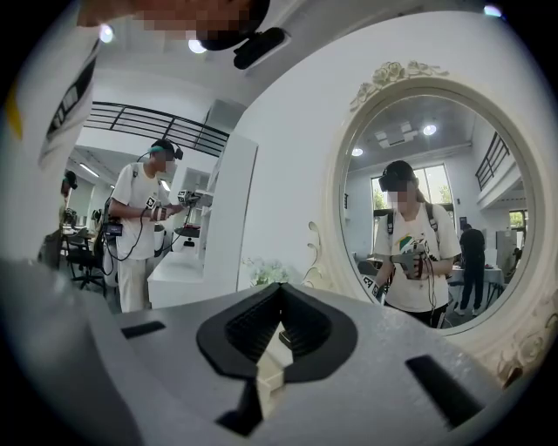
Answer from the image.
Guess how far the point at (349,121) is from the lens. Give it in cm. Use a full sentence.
In camera coordinates, the point at (349,121) has a depth of 30.0 centimeters.
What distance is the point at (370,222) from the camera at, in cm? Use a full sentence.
Along the camera's viewing axis, the point at (370,222) is 28.7 centimeters out.
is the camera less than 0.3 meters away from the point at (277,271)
no
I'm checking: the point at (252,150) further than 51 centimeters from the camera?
yes
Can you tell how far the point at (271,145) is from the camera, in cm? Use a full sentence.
Seen from the camera, the point at (271,145) lies at a depth of 80.7 centimeters.
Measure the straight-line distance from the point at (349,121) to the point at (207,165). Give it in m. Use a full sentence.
The direct distance between the point at (349,121) and the point at (207,165) works out to 3.741 meters.
